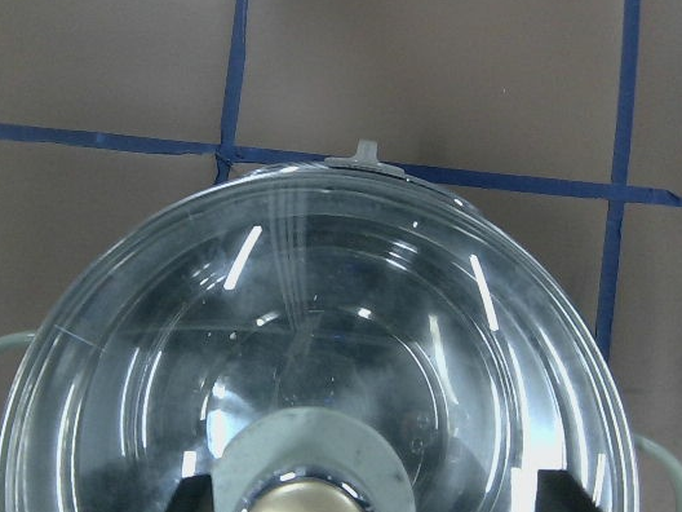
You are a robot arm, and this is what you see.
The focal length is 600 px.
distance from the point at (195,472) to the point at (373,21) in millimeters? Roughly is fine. The distance from the point at (195,472) to the point at (373,21) is 279 mm.
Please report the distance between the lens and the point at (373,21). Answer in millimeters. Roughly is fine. The point at (373,21) lies at roughly 373 mm from the camera.
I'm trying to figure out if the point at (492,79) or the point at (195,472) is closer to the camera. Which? Comparing the point at (492,79) and the point at (195,472), the smaller distance from the camera belongs to the point at (195,472).
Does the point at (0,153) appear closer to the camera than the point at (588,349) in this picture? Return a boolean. false
